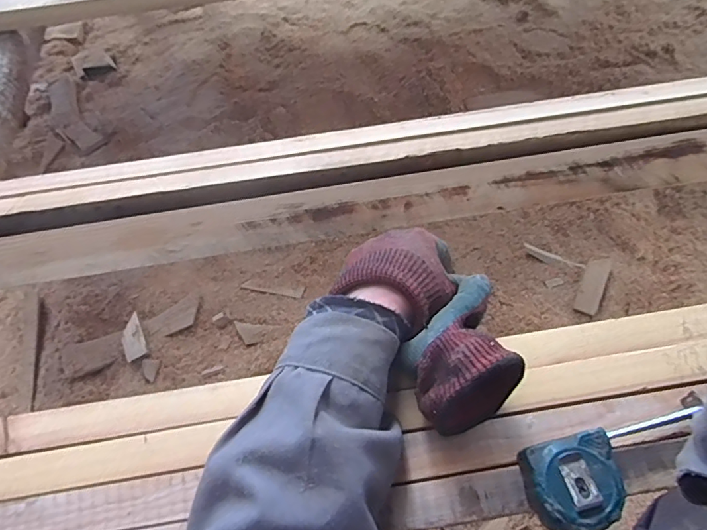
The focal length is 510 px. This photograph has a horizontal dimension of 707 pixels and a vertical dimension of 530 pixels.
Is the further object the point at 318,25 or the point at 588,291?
the point at 318,25

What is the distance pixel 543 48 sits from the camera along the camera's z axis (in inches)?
51.68

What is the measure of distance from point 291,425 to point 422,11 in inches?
54.60

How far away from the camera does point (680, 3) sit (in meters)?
1.409

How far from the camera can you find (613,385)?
1.352 ft

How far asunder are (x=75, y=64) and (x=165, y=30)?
26.5 cm

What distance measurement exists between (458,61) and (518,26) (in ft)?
0.800

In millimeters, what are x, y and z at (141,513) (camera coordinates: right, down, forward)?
(-160, 188, 385)

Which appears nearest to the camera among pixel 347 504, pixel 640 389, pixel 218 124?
pixel 347 504

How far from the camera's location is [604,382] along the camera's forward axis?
0.413m

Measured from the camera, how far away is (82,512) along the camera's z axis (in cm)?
38.6

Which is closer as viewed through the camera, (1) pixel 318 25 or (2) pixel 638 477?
(2) pixel 638 477

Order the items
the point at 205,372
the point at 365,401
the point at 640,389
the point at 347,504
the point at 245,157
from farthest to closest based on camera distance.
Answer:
the point at 205,372 > the point at 245,157 > the point at 640,389 > the point at 365,401 > the point at 347,504

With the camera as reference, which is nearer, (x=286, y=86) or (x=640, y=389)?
(x=640, y=389)

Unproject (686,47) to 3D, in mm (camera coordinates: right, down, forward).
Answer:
(844, -551, 1287)

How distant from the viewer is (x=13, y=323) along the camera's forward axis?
1028 mm

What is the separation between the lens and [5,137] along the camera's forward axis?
0.692 m

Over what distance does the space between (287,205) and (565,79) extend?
39.41 inches

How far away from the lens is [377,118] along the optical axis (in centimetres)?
122.9

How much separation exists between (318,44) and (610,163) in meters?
1.034

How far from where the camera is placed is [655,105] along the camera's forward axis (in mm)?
541

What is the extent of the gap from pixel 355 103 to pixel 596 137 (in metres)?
0.795

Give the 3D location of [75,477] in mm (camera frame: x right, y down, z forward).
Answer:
(-217, 166, 397)
